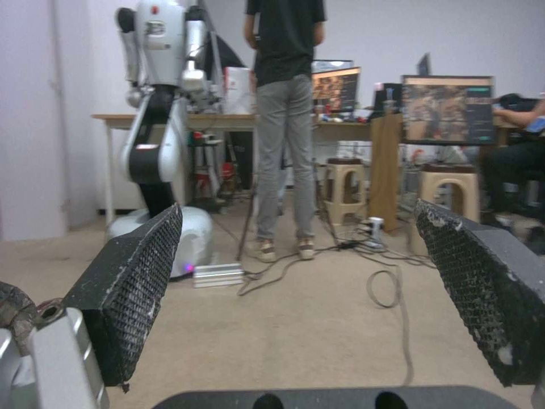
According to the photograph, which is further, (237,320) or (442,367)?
(237,320)

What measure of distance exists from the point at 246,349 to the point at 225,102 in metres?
1.535

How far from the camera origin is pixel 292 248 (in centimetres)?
183.5

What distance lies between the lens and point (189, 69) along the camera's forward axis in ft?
4.765

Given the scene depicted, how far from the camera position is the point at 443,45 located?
12.812ft

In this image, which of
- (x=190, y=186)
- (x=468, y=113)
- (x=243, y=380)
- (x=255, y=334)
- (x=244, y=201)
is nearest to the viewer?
(x=243, y=380)

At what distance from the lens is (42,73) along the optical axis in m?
1.942

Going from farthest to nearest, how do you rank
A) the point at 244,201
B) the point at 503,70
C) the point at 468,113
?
the point at 503,70
the point at 244,201
the point at 468,113

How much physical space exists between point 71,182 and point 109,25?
1150mm

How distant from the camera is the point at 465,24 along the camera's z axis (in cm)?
385.2

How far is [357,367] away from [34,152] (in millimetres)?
2338

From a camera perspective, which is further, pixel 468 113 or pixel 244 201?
pixel 244 201

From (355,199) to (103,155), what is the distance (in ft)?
7.615

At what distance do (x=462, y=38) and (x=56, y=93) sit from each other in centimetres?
477.6

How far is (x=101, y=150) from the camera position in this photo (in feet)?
8.438

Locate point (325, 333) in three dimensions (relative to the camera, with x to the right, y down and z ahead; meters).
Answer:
(0.188, 0.352, 1.008)

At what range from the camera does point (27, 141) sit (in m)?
1.936

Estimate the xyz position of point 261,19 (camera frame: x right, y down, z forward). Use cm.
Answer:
(-6.6, -77.3, 154.2)

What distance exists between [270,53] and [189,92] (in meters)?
0.474

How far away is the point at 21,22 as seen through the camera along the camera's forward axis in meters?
1.865

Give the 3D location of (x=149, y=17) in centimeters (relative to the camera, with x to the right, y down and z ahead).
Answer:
(-66.4, -75.2, 148.0)

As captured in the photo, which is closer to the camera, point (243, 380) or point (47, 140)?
point (243, 380)

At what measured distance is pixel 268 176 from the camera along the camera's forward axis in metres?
1.615
